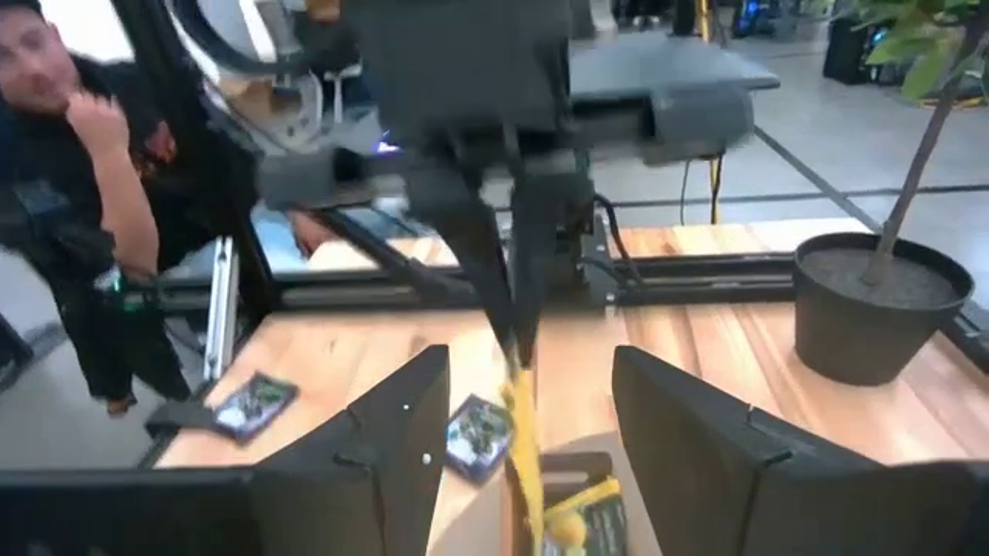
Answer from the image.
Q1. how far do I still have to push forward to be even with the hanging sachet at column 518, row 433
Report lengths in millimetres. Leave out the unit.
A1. 52

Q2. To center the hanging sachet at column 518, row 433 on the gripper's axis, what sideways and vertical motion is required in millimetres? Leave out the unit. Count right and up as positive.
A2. (0, -58)

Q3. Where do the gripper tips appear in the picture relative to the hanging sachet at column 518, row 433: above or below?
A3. above

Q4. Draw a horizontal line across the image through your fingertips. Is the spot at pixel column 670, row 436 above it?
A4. no

